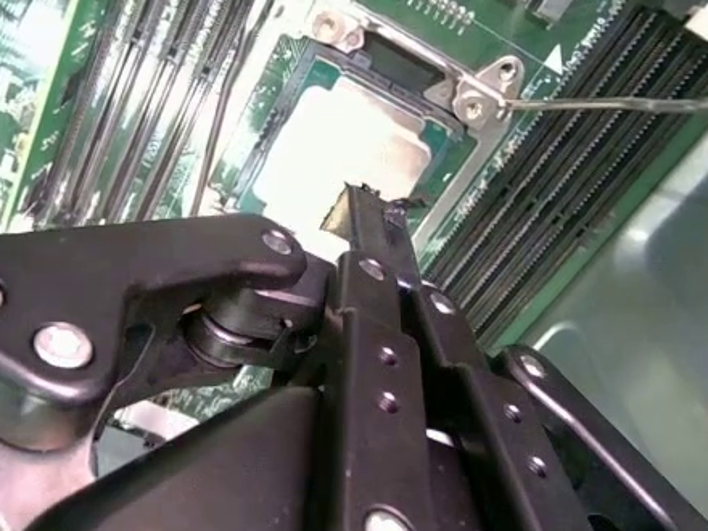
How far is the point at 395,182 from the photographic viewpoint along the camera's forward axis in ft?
0.623

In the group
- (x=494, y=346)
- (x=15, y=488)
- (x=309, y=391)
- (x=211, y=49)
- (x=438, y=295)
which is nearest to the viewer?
(x=15, y=488)

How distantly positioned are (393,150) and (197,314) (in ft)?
0.312

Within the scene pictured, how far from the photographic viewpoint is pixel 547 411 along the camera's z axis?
11.1cm

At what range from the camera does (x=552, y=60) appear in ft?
0.594

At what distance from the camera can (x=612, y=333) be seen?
20.0cm

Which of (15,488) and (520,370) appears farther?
(520,370)

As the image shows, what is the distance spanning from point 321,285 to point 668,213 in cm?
13.6

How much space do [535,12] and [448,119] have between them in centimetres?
3.6

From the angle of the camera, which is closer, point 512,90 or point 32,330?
point 32,330

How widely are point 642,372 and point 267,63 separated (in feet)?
0.447

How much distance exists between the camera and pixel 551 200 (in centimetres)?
20.4

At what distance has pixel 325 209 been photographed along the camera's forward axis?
19.4 cm

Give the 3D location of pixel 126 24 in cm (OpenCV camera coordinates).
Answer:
(-6.1, -6.5, 16.7)

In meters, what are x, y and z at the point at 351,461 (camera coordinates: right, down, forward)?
(0.000, 0.021, 0.069)

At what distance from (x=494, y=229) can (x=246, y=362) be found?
0.119m

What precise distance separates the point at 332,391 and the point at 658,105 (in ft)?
0.322

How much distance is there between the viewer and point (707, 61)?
180mm

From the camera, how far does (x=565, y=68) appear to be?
0.600 ft

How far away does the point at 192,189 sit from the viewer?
0.638ft

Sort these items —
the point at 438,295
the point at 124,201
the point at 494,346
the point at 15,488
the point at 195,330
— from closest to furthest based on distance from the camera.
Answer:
the point at 15,488 → the point at 195,330 → the point at 438,295 → the point at 124,201 → the point at 494,346

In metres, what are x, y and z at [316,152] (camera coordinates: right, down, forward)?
(-0.011, -0.033, 0.184)

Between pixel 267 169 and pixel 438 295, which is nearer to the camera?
pixel 438 295
